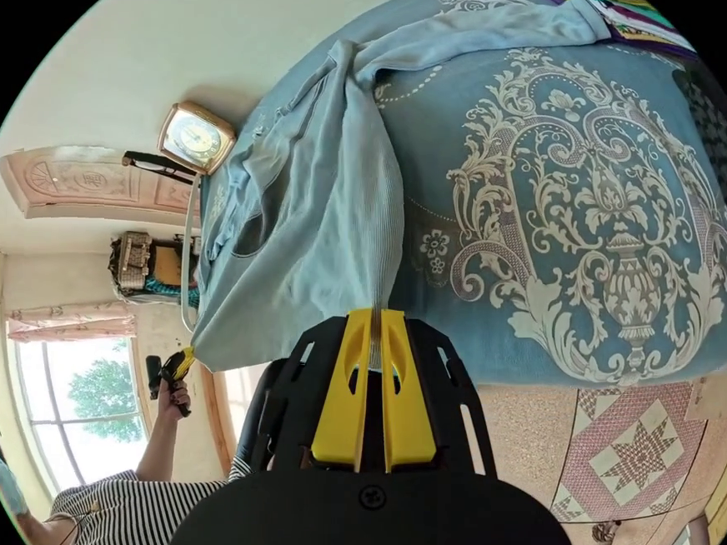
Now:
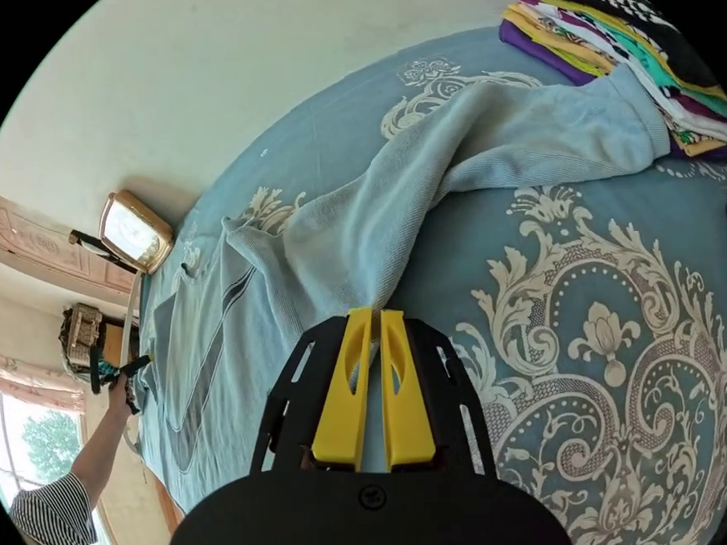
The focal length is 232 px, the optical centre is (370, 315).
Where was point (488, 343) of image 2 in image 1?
[496, 105]
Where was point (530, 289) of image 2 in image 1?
[516, 84]
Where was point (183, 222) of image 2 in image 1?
[245, 121]
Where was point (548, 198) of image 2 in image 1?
[527, 53]
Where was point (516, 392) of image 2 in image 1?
[515, 122]
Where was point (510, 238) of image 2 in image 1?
[505, 67]
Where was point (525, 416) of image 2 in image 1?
[522, 132]
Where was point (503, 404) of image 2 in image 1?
[508, 128]
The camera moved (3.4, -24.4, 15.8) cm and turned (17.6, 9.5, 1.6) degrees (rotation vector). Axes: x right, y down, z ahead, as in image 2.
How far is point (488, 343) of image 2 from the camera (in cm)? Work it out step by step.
In image 1: (496, 105)
Lens distortion: too large to triangulate
Depth: about 17.3 cm
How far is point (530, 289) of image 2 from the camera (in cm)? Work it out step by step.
In image 1: (516, 84)
Lens distortion: too large to triangulate
Depth: about 16.3 cm
